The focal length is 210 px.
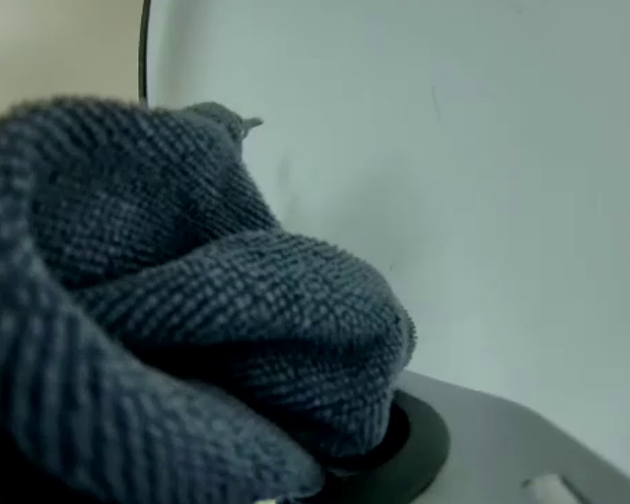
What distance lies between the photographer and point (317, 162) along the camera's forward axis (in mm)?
126

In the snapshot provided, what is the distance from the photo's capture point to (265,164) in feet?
0.551

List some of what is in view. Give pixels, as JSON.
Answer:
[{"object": "dark grey cloth", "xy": [154, 305]}]

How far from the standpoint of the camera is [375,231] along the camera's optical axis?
0.114 metres

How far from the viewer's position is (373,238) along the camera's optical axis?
0.382 feet

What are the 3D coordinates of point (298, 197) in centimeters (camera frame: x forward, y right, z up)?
(15.1, -1.2, 4.0)

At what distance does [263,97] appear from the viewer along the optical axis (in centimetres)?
14.2

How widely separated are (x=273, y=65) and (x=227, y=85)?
0.274 feet

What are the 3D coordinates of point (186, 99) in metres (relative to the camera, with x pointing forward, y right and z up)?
(0.263, -0.209, 0.248)

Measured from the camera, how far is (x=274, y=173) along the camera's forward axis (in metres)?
0.162

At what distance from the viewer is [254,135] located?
0.166 metres

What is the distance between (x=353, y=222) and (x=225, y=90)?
20.2 cm

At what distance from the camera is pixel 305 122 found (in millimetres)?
124
